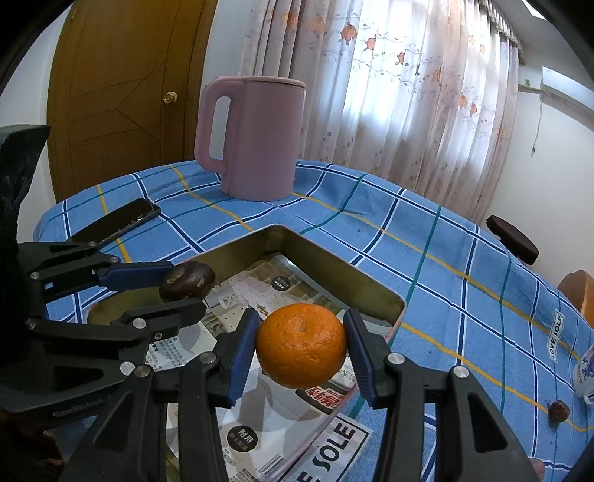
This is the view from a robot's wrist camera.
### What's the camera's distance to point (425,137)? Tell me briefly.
Along the camera's viewing axis, point (425,137) is 104.3 centimeters out.

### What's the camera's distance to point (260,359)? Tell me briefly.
Along the camera's viewing axis, point (260,359) is 10.0 centimeters out.

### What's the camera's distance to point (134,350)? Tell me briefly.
Along the camera's viewing axis, point (134,350) is 7.5 centimeters out.

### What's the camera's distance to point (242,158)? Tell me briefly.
Along the camera's viewing axis, point (242,158) is 33.8 centimeters out.

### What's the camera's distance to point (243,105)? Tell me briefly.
Along the camera's viewing axis, point (243,105) is 29.0 centimeters out.

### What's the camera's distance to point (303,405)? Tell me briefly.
Along the camera's viewing axis, point (303,405) is 12.9 centimeters out.

